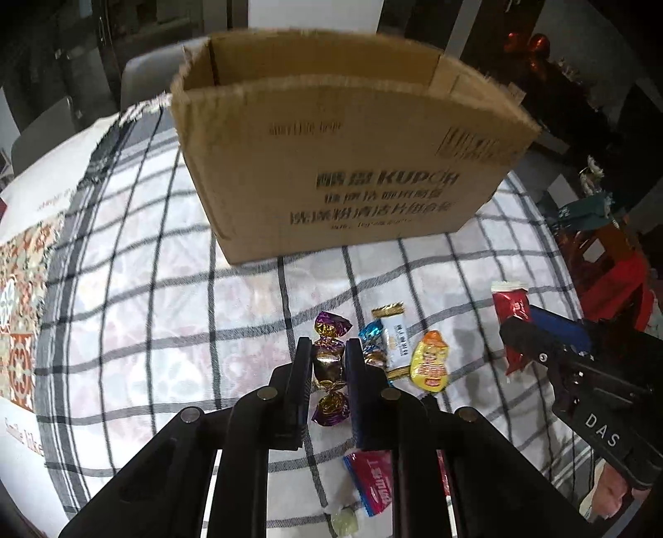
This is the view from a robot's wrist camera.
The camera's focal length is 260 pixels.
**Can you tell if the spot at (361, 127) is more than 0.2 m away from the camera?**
Nope

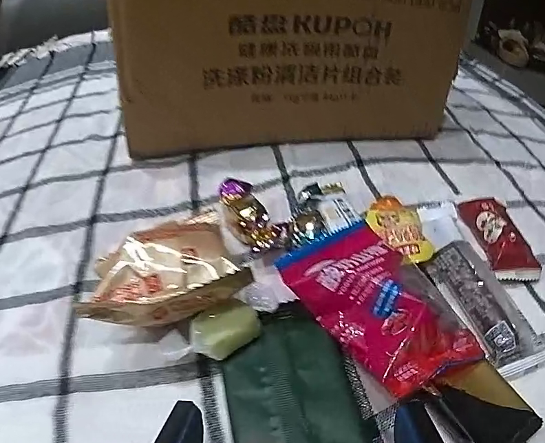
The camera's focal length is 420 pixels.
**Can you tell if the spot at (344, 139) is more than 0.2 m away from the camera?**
Yep

